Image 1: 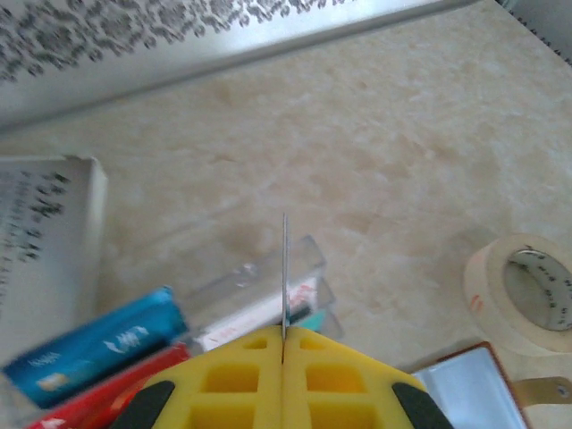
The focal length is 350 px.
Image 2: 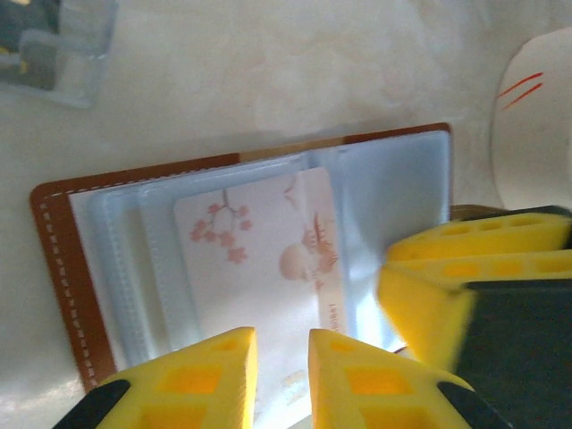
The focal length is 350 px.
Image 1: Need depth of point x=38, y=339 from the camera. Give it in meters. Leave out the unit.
0.249
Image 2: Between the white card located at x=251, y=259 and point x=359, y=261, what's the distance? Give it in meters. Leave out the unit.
0.047
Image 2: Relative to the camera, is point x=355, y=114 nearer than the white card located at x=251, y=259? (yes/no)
no
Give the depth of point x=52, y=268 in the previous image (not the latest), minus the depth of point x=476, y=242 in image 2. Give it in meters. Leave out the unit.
0.142
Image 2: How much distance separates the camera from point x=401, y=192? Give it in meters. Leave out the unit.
0.143
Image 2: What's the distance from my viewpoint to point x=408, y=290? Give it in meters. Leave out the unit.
0.114
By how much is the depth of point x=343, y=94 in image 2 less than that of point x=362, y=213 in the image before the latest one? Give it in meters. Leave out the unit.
0.246
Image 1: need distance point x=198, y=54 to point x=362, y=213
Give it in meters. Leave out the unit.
0.279
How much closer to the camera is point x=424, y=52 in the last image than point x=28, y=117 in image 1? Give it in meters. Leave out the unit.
0.220
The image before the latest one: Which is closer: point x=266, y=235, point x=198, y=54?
point x=266, y=235
